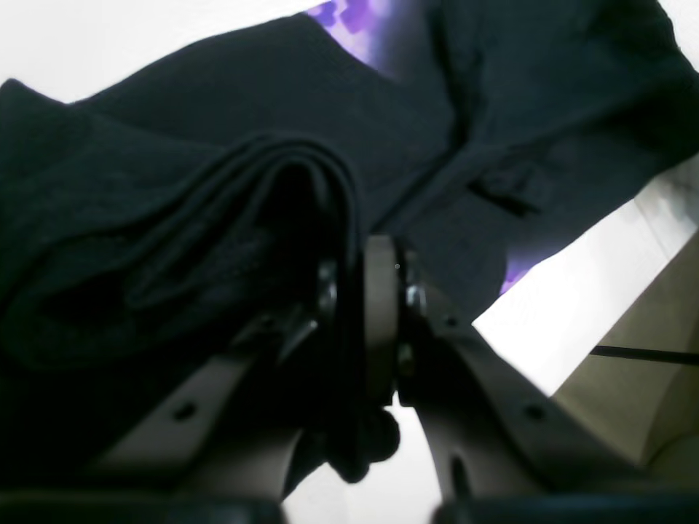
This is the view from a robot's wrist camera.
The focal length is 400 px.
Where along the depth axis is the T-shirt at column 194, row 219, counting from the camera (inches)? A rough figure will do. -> Approx. 5 inches
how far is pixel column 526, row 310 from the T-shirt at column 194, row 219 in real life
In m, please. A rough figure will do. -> Approx. 0.17 metres
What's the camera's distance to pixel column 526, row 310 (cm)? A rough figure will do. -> Approx. 21 centimetres
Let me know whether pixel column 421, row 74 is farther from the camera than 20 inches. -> No
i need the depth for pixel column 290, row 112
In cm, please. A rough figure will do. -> Approx. 17 centimetres
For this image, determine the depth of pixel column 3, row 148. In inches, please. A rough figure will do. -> Approx. 5 inches
